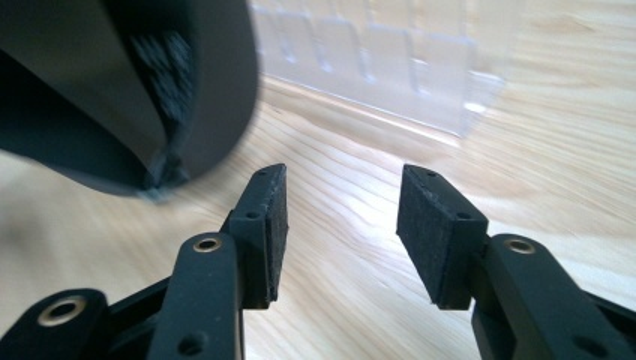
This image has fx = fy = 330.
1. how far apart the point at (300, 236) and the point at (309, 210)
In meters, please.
0.018m.
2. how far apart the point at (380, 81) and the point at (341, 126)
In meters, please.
0.043m.
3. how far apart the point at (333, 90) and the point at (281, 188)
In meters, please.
0.176m.
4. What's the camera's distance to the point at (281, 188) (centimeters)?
10.0cm.
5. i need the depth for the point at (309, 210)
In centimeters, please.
20.3cm.
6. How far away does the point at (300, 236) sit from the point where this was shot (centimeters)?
19.4cm.
